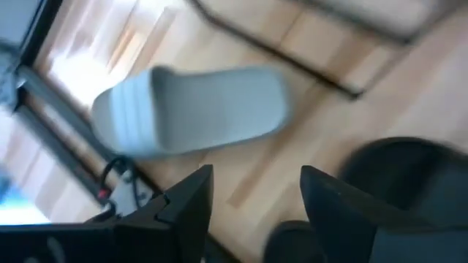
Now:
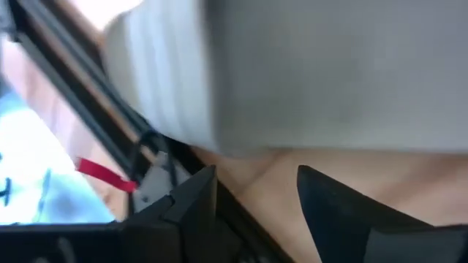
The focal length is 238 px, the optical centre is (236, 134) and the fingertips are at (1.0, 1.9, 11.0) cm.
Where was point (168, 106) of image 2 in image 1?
[133, 131]
